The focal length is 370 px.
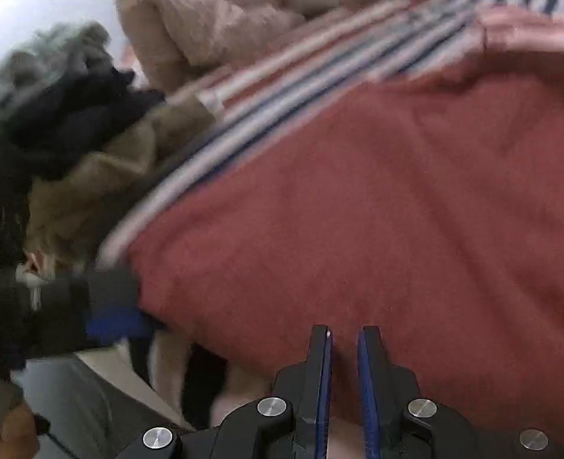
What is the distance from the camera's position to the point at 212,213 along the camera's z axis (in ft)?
0.668

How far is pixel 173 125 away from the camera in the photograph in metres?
0.390

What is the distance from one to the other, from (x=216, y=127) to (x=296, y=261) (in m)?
0.343

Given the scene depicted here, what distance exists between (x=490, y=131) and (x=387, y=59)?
0.338 meters

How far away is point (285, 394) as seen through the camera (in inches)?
3.26

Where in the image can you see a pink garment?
[542, 31]

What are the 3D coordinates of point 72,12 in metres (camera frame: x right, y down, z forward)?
(-1.416, -1.388, 1.774)

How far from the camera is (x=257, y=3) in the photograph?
2.684 ft

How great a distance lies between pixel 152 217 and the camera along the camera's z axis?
0.328 metres

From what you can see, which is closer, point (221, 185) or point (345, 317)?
point (345, 317)

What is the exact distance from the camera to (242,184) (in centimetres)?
21.7

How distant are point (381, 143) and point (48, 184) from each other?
0.949ft

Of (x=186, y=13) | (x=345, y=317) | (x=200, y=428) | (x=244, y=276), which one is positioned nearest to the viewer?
(x=345, y=317)

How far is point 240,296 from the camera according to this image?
0.156m

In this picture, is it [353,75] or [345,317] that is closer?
[345,317]

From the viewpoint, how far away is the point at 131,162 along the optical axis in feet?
1.150

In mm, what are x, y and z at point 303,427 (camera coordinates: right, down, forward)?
(4, 43, 72)

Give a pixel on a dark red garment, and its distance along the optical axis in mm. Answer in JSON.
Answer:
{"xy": [465, 222], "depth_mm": 145}

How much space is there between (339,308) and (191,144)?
0.358m
